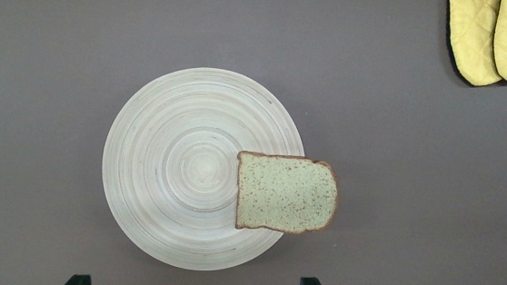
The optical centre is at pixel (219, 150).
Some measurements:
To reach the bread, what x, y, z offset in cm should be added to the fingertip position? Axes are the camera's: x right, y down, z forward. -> (10.7, -0.3, 33.4)
